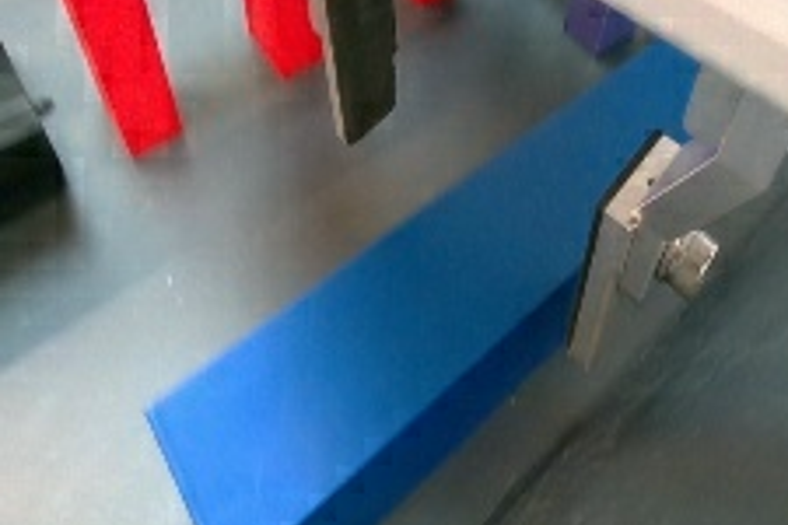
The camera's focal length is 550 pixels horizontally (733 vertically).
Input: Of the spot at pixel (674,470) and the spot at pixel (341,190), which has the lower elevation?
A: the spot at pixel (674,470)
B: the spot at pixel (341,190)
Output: B: the spot at pixel (341,190)
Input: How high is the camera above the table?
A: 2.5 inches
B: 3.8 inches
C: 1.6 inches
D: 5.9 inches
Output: D: 5.9 inches
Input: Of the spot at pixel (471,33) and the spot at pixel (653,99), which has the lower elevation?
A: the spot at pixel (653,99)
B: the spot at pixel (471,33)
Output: B: the spot at pixel (471,33)
